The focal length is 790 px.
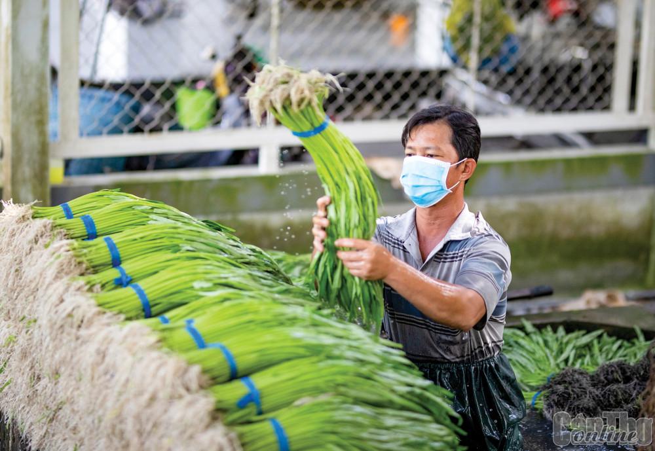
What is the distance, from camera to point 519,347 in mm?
4230

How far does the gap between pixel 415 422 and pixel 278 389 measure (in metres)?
0.41

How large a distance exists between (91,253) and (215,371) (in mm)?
669

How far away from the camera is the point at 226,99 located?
6.16 metres

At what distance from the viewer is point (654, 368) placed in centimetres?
243

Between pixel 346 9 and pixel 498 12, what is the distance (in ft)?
7.22

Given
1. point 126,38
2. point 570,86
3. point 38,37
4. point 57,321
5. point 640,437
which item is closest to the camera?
point 57,321

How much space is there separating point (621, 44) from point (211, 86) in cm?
337

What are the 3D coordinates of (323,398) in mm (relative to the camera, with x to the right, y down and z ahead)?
(-9, 417, 1903)

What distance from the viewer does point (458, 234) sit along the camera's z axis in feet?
8.86

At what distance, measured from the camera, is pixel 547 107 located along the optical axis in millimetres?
8180

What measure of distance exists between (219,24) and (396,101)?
6.21ft

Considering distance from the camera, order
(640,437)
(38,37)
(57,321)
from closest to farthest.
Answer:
(57,321), (640,437), (38,37)

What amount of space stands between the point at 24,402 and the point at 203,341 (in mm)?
772

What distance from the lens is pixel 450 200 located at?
2.74 metres

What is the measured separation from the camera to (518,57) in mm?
7250

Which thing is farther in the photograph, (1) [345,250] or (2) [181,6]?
(2) [181,6]

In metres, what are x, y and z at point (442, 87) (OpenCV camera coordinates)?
(1.13, -1.36, 7.80)

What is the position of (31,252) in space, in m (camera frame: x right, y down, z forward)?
(-0.88, 0.08, 2.34)

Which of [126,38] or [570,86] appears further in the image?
[570,86]

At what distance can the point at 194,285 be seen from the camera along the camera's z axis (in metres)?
2.17

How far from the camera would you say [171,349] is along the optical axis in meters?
1.90

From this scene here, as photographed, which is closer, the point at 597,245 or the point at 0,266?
the point at 0,266
